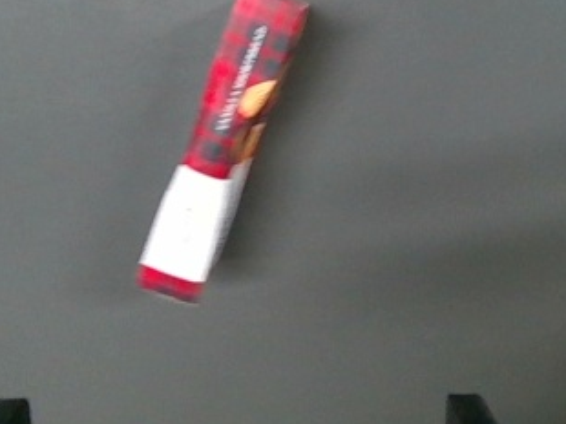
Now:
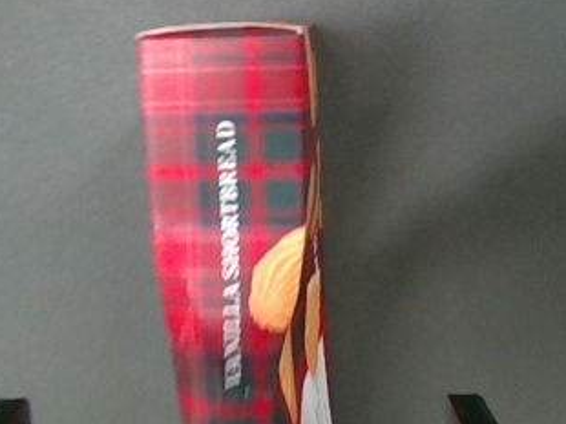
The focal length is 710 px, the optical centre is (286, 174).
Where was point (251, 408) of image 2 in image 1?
[224, 141]
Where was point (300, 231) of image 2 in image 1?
[273, 81]
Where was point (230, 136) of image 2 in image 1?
[262, 34]
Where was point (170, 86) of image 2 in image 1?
[248, 4]
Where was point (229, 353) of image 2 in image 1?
[224, 116]
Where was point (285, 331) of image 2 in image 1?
[251, 118]
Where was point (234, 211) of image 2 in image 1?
[251, 63]
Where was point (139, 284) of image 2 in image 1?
[170, 96]
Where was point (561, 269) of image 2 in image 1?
[378, 175]
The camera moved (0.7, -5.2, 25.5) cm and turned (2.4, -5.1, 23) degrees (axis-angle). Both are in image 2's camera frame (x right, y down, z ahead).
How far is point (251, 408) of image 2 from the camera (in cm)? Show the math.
Same point in image 1: (224, 141)
Lens distortion: small
Without the rotation = (224, 141) rotated by (-2.4, 5.1, -23) degrees = (284, 184)
Shift in y = 184 - 408 = -224 px
Pixels from centre = 184 - 174 = 10 px
Depth = (focal length * move down - pixels from centre * move ahead) / shift = (710 * (-5.2) - 10 * 25.5) / (-224) = (-3692 - 255) / (-224) = -3947 / (-224) = 17.6 cm
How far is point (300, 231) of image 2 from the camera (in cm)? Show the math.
Same point in image 1: (273, 81)
Lens distortion: small
Without the rotation = (273, 81) rotated by (-2.4, 5.1, -23) degrees = (305, 110)
Shift in y = 110 - 231 = -121 px
Pixels from centre = 110 - 174 = -64 px
Depth = (focal length * move down - pixels from centre * move ahead) / shift = (710 * (-5.2) - (-64) * 25.5) / (-121) = (-3692 - (-1632)) / (-121) = -2060 / (-121) = 17.0 cm
